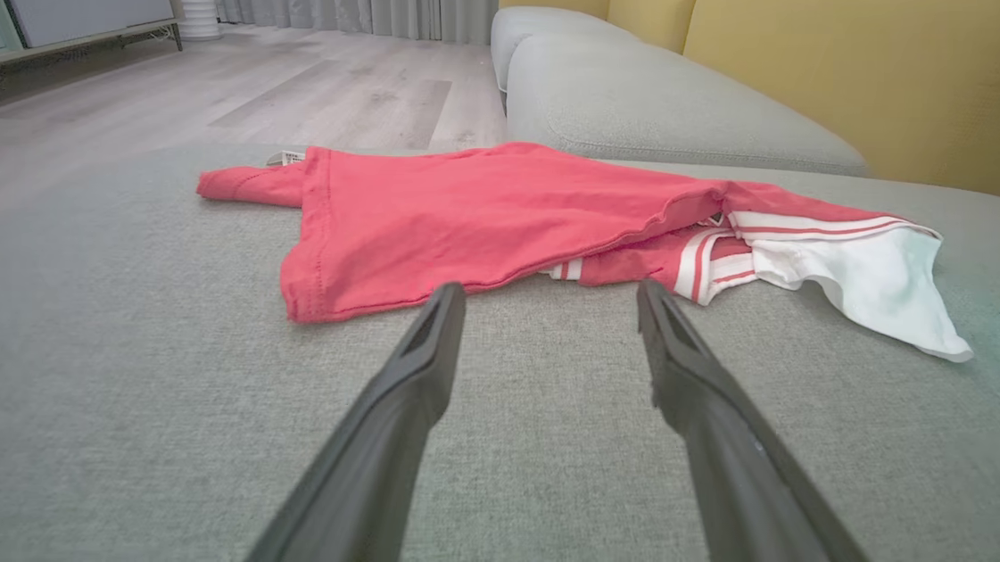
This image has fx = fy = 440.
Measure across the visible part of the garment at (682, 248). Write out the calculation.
Real span ≈ 39.7 cm
Endpoints: (301, 226), (931, 263)
Apparent span = √((931 − 301)² + (263 − 226)²) = 631 px
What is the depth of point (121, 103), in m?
1.513
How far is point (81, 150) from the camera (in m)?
1.160
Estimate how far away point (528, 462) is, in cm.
16.0
